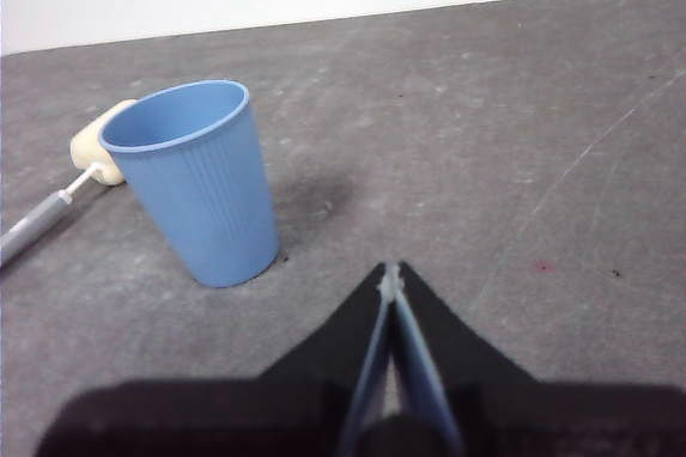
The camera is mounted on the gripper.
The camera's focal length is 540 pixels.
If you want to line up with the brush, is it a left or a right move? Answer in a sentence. Measured against the claw, the brush lies left.
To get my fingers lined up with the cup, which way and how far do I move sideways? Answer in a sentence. The side-to-side move that centers the gripper on the cup is 9.5 centimetres left.
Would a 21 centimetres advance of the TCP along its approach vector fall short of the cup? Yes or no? No.
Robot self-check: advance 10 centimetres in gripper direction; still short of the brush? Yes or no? Yes.
